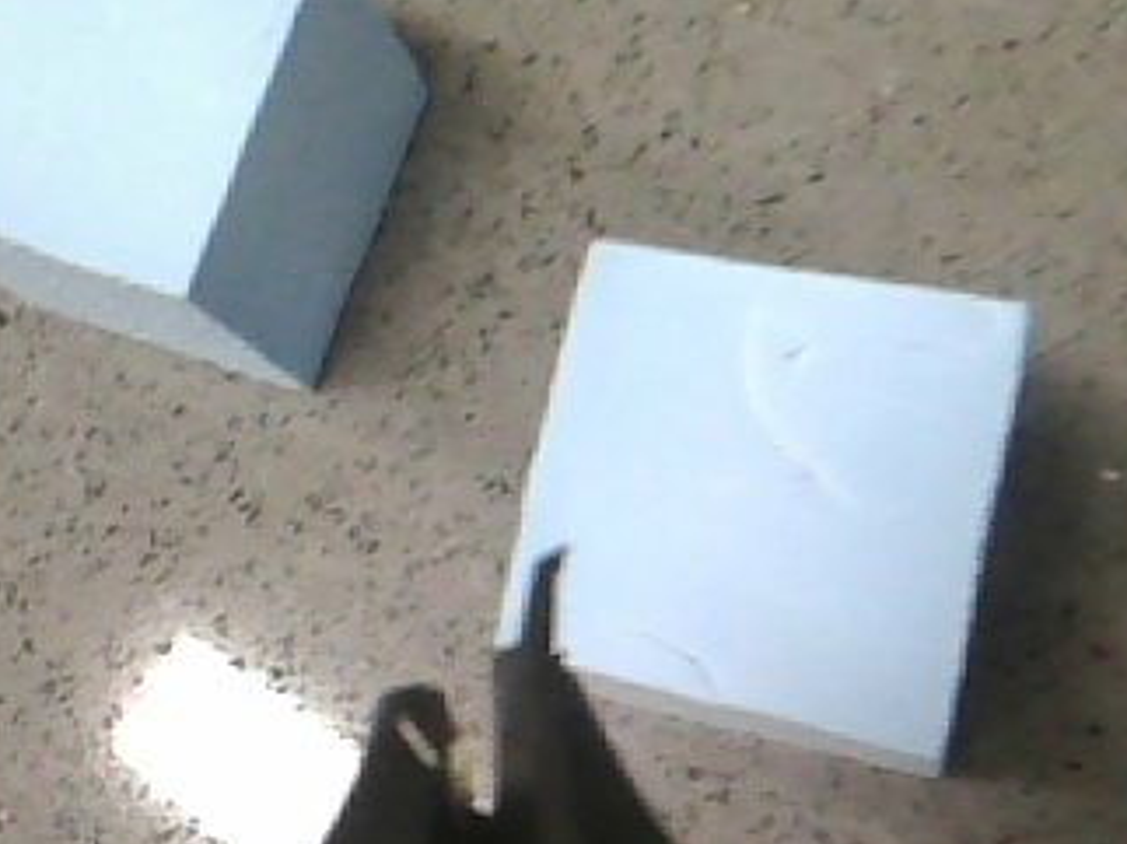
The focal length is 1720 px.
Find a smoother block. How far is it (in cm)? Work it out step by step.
Pixel: (771, 446)
Endpoints: (718, 718), (805, 275)
Apparent size = sqrt((805 - 718)**2 + (718 - 275)**2) = 451 px
Real size ~ 5.9 cm
Distance from the camera = focal length * real size / apparent size = 1720 * 5.9 / 451 = 22.5 cm
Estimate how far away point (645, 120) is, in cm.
30.5
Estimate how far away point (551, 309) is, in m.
0.300
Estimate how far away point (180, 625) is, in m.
0.300
